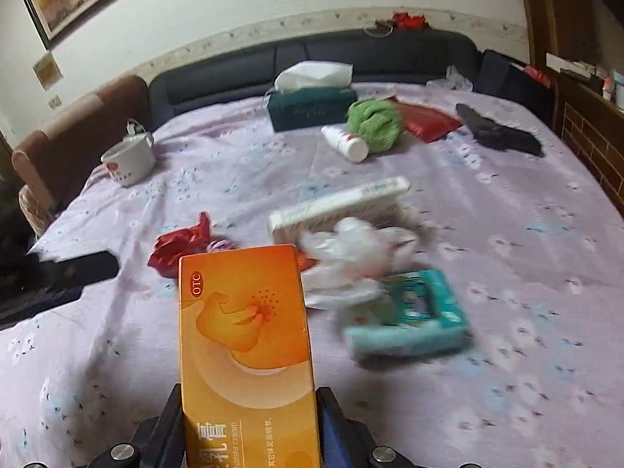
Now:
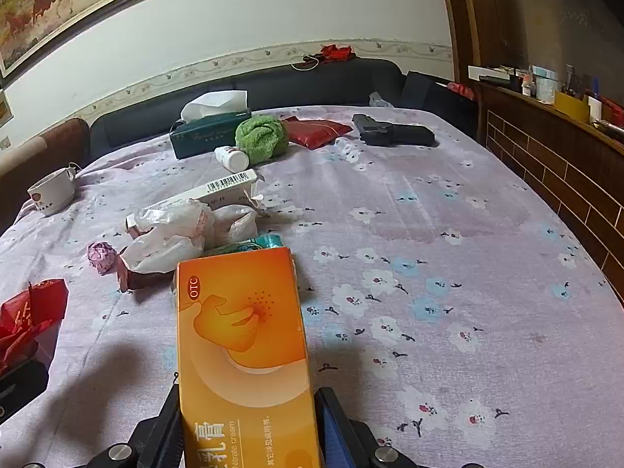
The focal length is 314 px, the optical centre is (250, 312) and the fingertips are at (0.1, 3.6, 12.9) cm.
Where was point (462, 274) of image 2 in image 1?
[582, 332]
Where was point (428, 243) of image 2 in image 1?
[557, 290]
